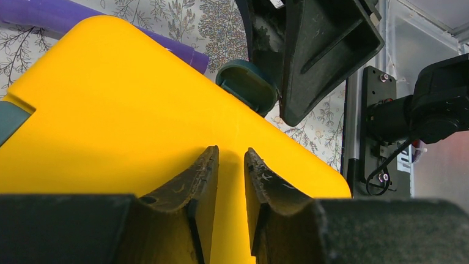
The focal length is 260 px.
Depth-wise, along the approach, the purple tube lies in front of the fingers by 15 centimetres.
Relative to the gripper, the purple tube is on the left.
